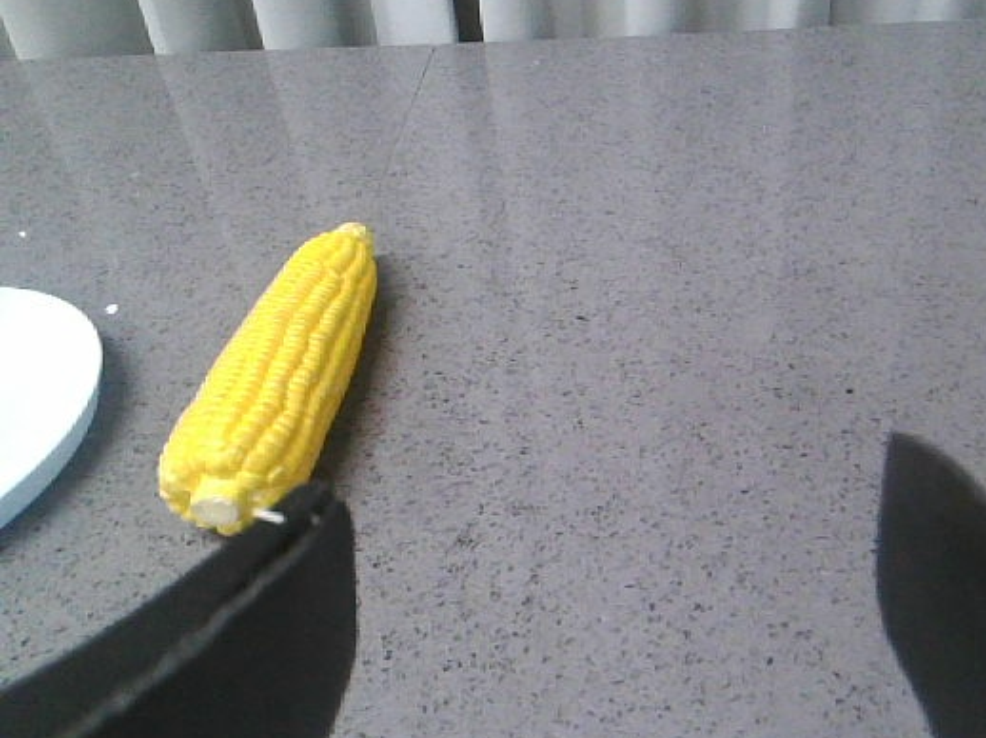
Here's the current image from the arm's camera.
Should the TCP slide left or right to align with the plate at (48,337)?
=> Left!
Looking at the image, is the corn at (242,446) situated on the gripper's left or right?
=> Left for the corn at (242,446).
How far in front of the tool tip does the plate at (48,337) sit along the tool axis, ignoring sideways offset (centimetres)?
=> The plate at (48,337): 28.5 centimetres.
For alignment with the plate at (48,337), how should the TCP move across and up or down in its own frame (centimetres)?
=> Move the gripper 25.1 centimetres to the left and 9.8 centimetres down.
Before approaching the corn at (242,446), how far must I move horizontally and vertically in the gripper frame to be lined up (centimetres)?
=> To center the corn at (242,446) on the tool axis, the gripper moves 12.6 centimetres to the left and 9.1 centimetres down.
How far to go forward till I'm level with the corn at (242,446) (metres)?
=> That'd be 0.180 metres.
